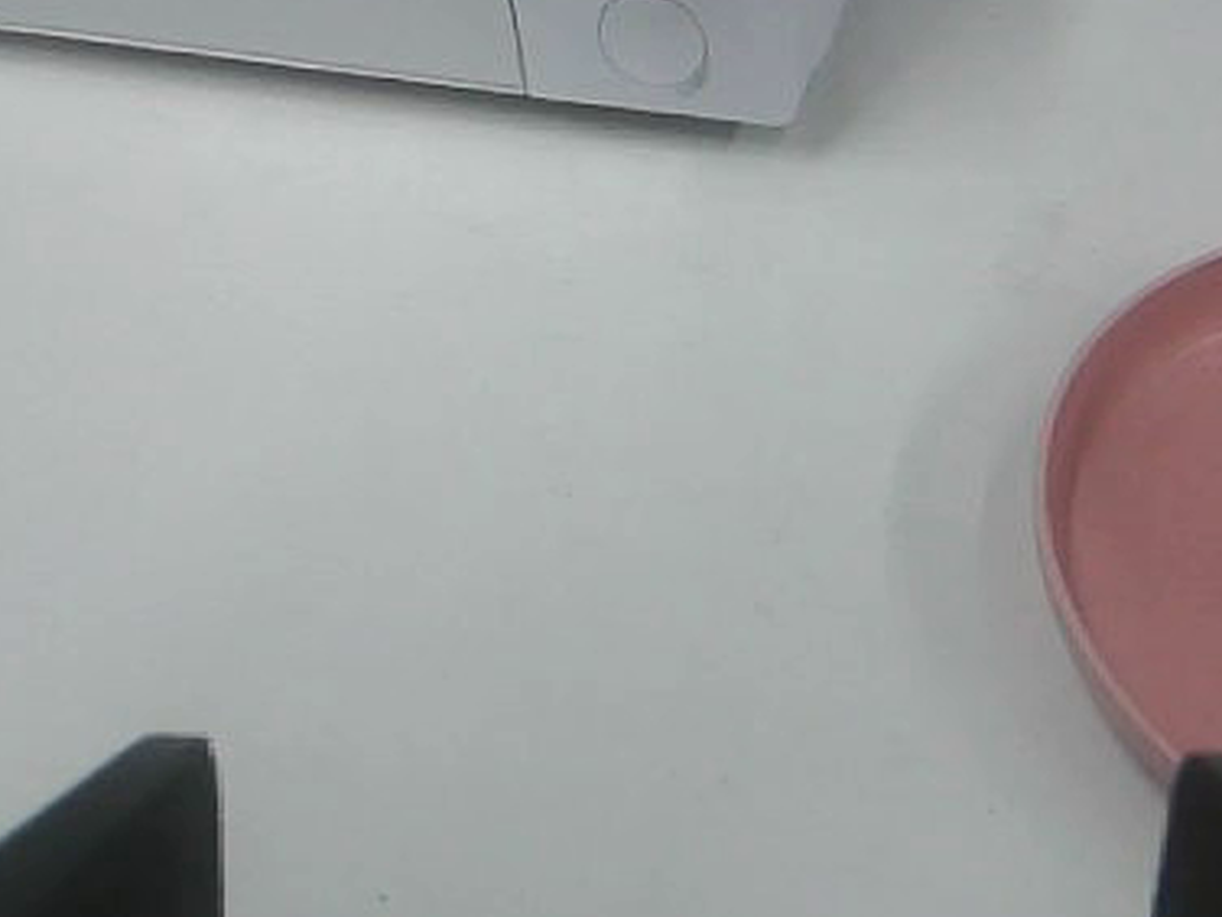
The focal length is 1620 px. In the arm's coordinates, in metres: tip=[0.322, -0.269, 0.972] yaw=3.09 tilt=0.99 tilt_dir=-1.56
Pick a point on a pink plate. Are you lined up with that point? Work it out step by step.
Pink plate: pixel (1191, 531)
Spot straight below the gripper: below the image
Error right in the image ≈ 0.112 m
Error up in the image ≈ 0.183 m
Image right, in the arm's axes = (cos(yaw), sin(yaw)) = (cos(3.09), sin(3.09)) = (-0.999, 0.052)
Image up, in the arm's axes = (-sin(yaw), cos(yaw)) = (-0.052, -0.999)
Move = error right × image right + error up × image up = 0.112 × (-0.999, 0.052) + 0.183 × (-0.052, -0.999) = (-0.121, -0.177) m
Goal = tip + move = (0.322, -0.269) + (-0.121, -0.177) = (0.201, -0.446) m
Length of the move = √((-0.121)² + (-0.177)²) = 0.214 m
Lined up (within 0.02 m)? 0.214 ≥ 0.02, so no
